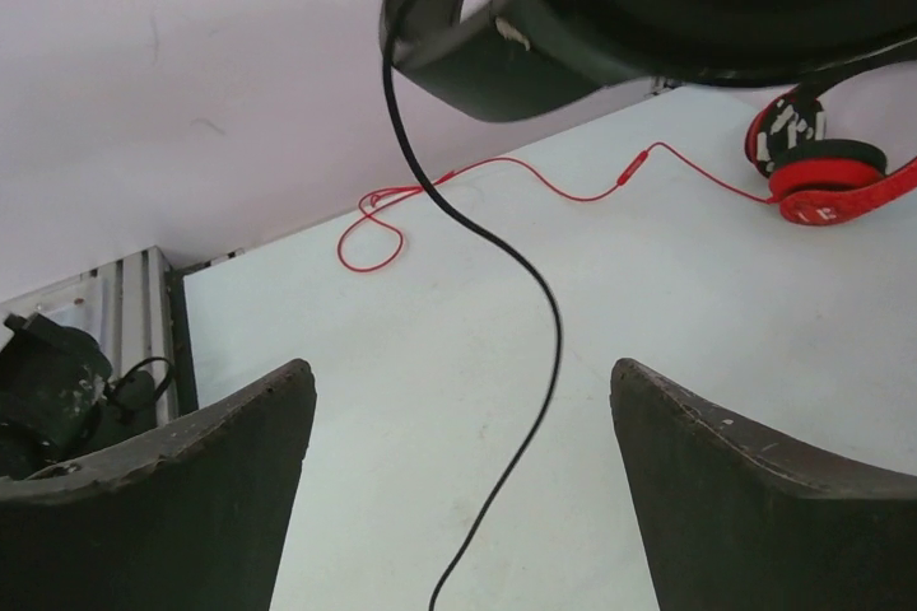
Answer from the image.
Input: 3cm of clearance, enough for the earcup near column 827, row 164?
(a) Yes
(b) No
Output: (b) No
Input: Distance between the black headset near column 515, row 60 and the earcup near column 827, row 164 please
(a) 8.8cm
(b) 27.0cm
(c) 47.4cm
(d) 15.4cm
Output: (c) 47.4cm
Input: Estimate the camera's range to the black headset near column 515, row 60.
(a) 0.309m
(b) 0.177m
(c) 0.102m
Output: (c) 0.102m
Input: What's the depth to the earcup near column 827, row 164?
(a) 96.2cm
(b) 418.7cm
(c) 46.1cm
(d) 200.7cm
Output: (c) 46.1cm
